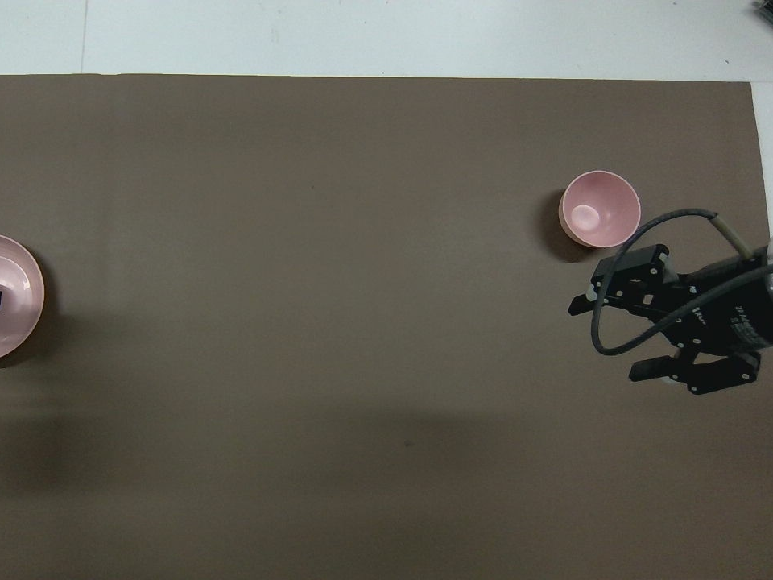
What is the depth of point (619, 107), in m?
0.930
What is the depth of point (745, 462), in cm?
85.1
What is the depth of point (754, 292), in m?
0.397
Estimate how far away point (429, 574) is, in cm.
82.3
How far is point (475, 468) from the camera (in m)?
0.848
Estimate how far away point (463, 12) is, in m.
0.966
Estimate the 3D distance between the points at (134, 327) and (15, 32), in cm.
55.2
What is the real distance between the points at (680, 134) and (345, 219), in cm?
58.5
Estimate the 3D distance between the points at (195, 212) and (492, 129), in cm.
51.3
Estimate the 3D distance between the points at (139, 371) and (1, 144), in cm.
44.4
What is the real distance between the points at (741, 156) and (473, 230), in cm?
47.3
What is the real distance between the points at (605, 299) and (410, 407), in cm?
41.5
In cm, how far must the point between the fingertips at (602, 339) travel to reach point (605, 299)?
6.9
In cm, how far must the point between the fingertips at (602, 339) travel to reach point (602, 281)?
9.1
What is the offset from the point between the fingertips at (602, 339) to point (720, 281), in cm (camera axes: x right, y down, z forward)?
2.3, -5.6, -12.7
